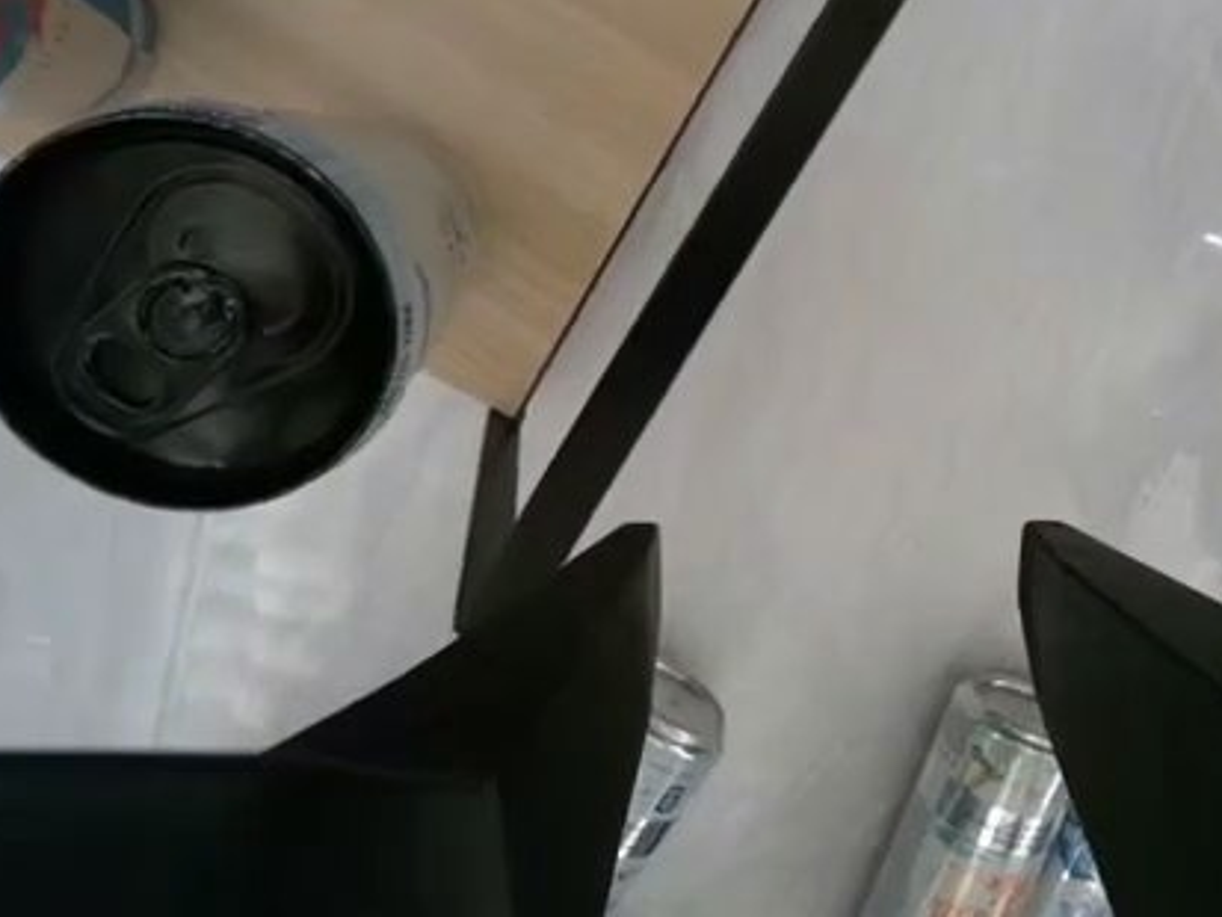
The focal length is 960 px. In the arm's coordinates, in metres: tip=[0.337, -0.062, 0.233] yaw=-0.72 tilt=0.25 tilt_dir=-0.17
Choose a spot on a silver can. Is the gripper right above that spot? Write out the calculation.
Silver can: pixel (963, 862)
Spot straight below the gripper: (635, 306)
Offset right in the image ≈ 0.122 m
Offset up in the image ≈ -0.226 m
Image right, in the arm's axes = (cos(yaw), sin(yaw)) = (cos(-0.72), sin(-0.72)) = (0.752, -0.659)
Image up, in the arm's axes = (-sin(yaw), cos(yaw)) = (0.659, 0.752)
Move = offset right × image right + offset up × image up = 0.122 × (0.752, -0.659) + (-0.226) × (0.659, 0.752) = (-0.057, -0.250) m
New position = tip + move = (0.337, -0.062) + (-0.057, -0.250) = (0.280, -0.312) m
Length of the move = √((-0.057)² + (-0.250)²) = 0.256 m
Lined up (within 0.02 m)? 0.256 ≥ 0.02, so no
